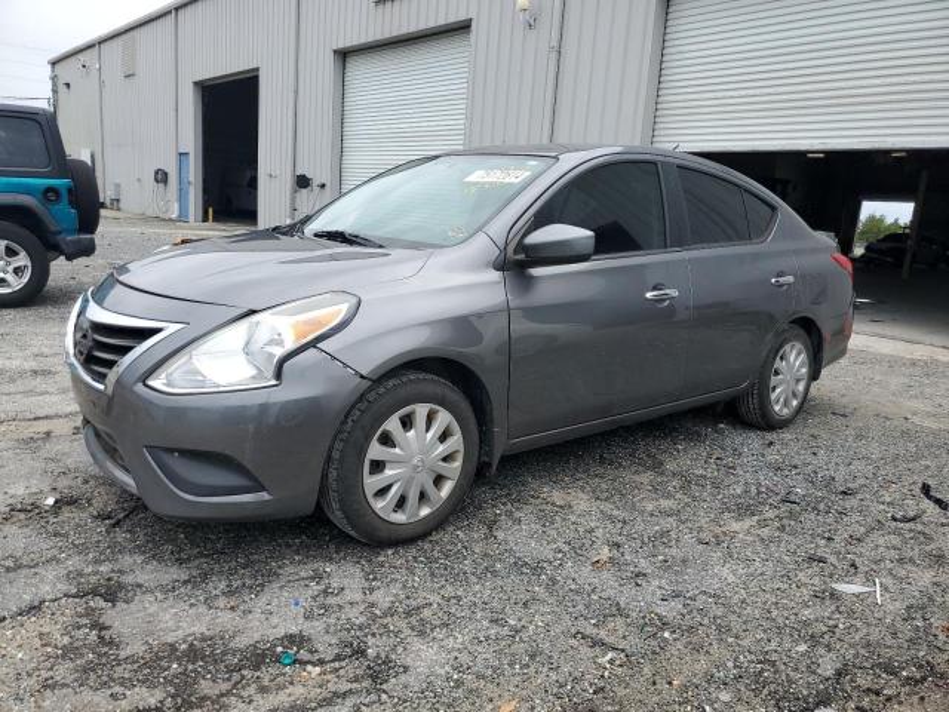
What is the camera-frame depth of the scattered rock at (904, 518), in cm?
362.7
